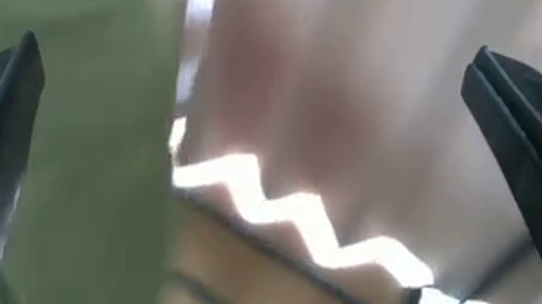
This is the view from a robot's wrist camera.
In this photo, of pixel x=535, y=292 and pixel x=321, y=171, the one closer to the camera is pixel x=535, y=292.
The picture puts pixel x=350, y=118 at a depth of 1.044 meters.
Seen from the camera, pixel x=287, y=66 lies at a depth of 1.013 meters.
Judging by eye, pixel x=310, y=241 is 1.254 meters from the camera.
Judging by eye, pixel x=294, y=28 is 0.945 meters from the camera.
Pixel x=225, y=22 sits 1.005 meters from the camera.
Measured in 3D, the distance from pixel x=535, y=292 to pixel x=294, y=28 is 0.533 meters.
